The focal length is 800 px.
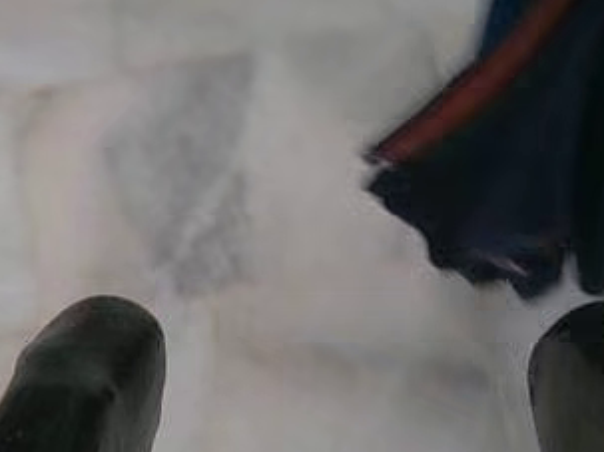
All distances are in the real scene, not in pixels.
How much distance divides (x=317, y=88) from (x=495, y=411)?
1.196ft

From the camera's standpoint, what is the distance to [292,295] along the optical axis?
74.4 centimetres

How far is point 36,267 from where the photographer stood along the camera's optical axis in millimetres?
783

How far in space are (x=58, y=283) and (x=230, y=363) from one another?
0.192 metres

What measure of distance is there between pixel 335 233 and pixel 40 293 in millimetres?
293

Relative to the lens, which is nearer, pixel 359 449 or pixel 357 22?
pixel 359 449

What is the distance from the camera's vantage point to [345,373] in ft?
2.335

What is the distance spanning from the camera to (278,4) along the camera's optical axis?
86.5 centimetres

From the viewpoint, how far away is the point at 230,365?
0.723 m

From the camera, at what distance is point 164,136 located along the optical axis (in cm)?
82.2

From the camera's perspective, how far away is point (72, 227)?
31.28 inches

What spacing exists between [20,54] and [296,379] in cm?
46.0

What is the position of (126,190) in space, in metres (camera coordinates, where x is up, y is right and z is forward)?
(0.034, -0.174, 0.803)

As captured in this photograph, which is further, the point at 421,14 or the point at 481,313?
the point at 421,14

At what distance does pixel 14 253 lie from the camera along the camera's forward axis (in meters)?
0.791

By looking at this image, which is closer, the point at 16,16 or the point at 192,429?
the point at 192,429

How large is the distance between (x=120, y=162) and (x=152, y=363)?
73.4 cm

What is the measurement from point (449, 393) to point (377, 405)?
0.211 feet

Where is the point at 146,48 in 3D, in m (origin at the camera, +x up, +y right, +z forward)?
(0.184, -0.162, 0.857)

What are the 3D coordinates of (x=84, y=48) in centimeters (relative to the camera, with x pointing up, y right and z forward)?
(18.5, -22.9, 86.2)

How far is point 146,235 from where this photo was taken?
0.782m
